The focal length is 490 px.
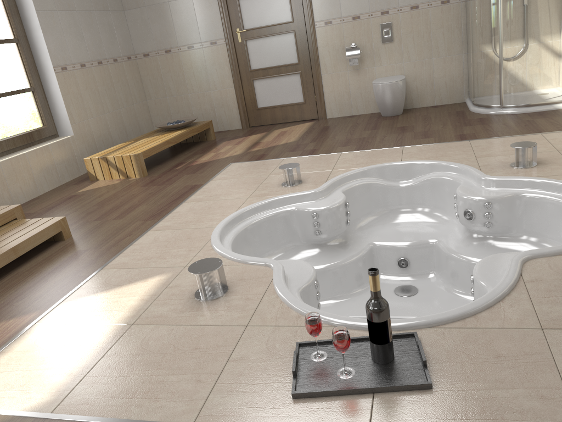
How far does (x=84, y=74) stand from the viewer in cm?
510

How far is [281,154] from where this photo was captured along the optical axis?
4.38m

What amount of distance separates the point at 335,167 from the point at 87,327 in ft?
7.28

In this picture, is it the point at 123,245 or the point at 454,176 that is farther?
the point at 454,176

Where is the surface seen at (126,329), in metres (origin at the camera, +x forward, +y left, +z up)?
(1.95, 0.62, -0.48)

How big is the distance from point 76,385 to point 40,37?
13.2ft

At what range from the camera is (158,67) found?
19.7ft

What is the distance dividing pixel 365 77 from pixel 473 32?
49.1 inches

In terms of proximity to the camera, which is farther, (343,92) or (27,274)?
(343,92)

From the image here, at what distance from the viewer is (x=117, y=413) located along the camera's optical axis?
1.49 metres

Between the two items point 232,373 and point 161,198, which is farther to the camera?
point 161,198

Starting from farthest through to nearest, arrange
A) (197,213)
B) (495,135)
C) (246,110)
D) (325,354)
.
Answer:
1. (246,110)
2. (495,135)
3. (197,213)
4. (325,354)

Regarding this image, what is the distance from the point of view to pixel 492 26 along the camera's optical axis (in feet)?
14.0

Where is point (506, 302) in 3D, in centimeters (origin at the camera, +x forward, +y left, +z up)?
(170, -79, -32)

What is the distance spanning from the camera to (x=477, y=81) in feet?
15.1

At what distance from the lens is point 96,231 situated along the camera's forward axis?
3190 mm

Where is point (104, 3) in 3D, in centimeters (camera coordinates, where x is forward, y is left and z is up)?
(549, 200, 234)

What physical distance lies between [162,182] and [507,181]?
2656 mm

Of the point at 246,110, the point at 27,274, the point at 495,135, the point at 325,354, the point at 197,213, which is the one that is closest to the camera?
the point at 325,354

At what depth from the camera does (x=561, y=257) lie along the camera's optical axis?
6.30 feet

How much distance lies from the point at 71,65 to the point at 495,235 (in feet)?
14.0

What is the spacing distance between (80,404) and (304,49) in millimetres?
4730

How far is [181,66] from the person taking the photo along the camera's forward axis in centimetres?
593
